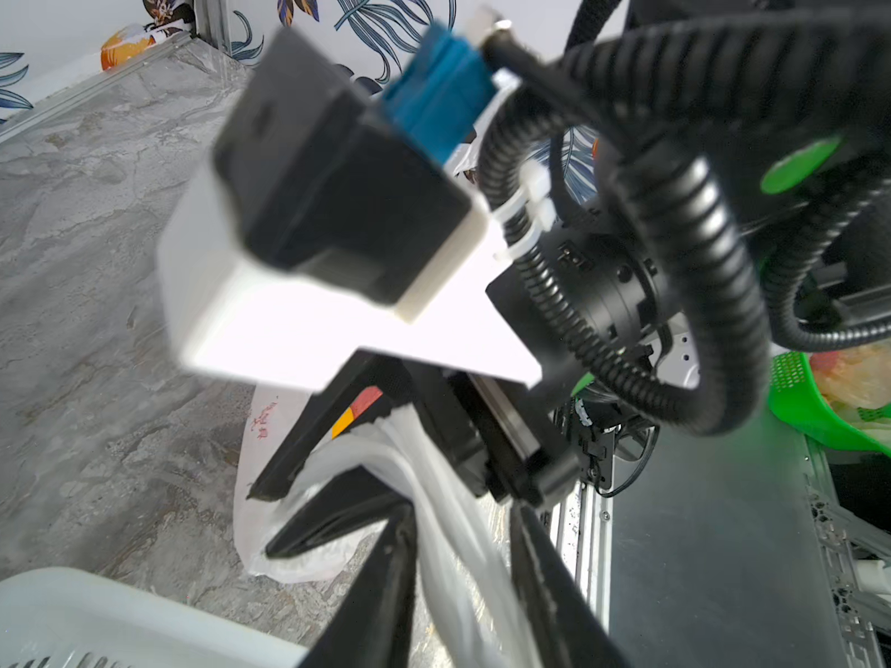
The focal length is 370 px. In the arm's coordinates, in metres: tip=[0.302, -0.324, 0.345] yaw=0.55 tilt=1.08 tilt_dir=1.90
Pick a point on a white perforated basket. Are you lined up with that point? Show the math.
White perforated basket: pixel (57, 618)
Spot straight below the gripper: (332, 560)
Offset right in the picture ≈ -0.158 m
Offset up in the picture ≈ -0.031 m
Picture right, in the arm's axes = (cos(yaw), sin(yaw)) = (cos(0.55), sin(0.55)) = (0.853, 0.523)
Picture up, in the arm's axes = (-sin(yaw), cos(yaw)) = (-0.523, 0.853)
Move = offset right * picture right + offset up * picture up = -0.158 * (0.853, 0.523) + (-0.031) * (-0.523, 0.853) = (-0.119, -0.109) m
New position = tip + move = (0.302, -0.324) + (-0.119, -0.109) = (0.183, -0.433) m
Length of the move = sqrt((-0.119)^2 + (-0.109)^2) = 0.161 m
Lined up (within 0.02 m)? 0.161 >= 0.02, so no
